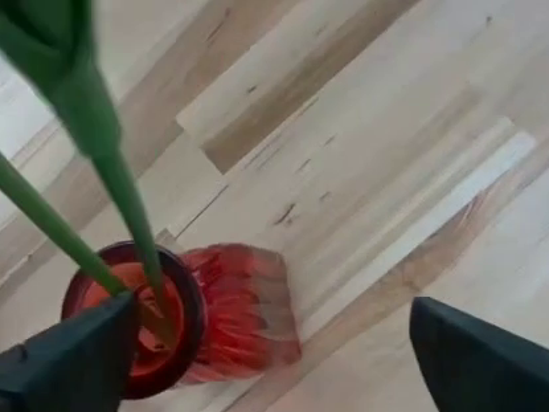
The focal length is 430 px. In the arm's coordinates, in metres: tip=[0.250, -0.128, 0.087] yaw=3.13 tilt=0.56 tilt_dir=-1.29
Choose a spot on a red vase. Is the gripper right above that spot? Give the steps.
Red vase: pixel (232, 318)
Going straight down, the gripper lands at: (301, 318)
Offset right in the picture ~ -0.017 m
Offset up in the picture ~ 0.000 m
Picture right, in the arm's axes = (cos(yaw), sin(yaw)) = (cos(3.13), sin(3.13)) = (-1.000, 0.012)
Picture up, in the arm's axes = (-sin(yaw), cos(yaw)) = (-0.012, -1.000)
Move = offset right * picture right + offset up * picture up = -0.017 * (-1.000, 0.012) + 0.000 * (-0.012, -1.000) = (0.017, 0.000) m
New position = tip + move = (0.250, -0.128) + (0.017, 0.000) = (0.267, -0.128) m
Length of the move = sqrt(0.017**2 + 0.000**2) = 0.017 m
Lined up (within 0.02 m)? 0.017 < 0.02, so yes
